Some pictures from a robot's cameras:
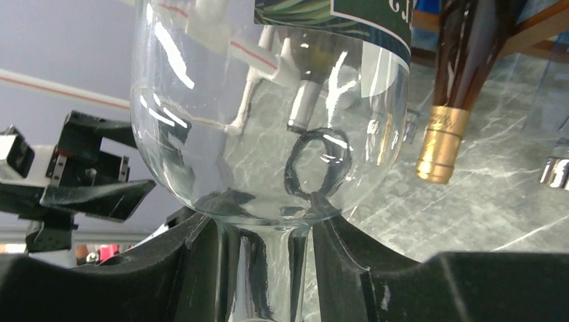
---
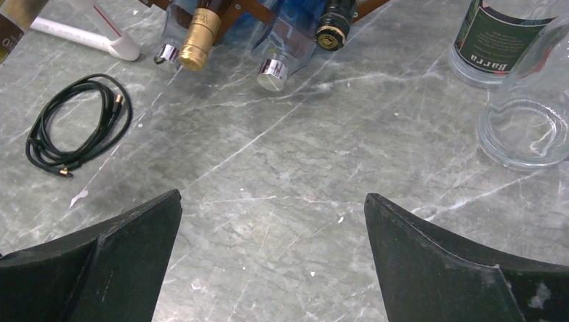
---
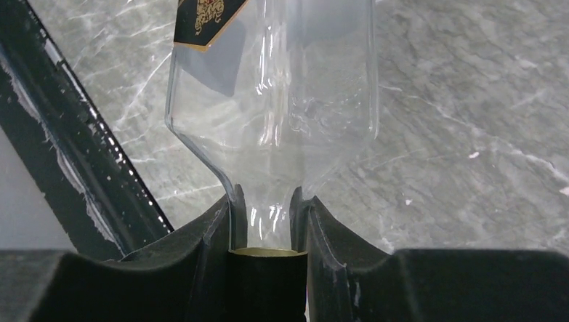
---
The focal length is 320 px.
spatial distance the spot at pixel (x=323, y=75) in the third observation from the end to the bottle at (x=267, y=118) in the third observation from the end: 0.7 inches.
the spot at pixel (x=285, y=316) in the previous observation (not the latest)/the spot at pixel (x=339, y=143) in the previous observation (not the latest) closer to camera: The spot at pixel (x=285, y=316) in the previous observation (not the latest).
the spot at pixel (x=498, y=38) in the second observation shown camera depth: 12.5 inches.
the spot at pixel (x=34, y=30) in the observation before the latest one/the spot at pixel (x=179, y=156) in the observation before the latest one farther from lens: The spot at pixel (x=34, y=30) in the observation before the latest one.
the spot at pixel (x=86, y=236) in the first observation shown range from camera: 33.2 inches.
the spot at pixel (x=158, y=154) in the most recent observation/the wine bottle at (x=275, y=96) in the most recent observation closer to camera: The wine bottle at (x=275, y=96) in the most recent observation.
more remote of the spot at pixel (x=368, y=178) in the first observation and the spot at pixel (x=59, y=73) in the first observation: The spot at pixel (x=59, y=73) in the first observation.
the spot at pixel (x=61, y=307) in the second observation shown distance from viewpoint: 2.8 inches.
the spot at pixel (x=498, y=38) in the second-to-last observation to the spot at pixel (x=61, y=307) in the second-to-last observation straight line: 15.7 inches.
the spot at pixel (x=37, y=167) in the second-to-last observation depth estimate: 19.2 inches.
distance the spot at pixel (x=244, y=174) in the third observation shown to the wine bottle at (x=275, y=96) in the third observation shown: 1.2 inches.
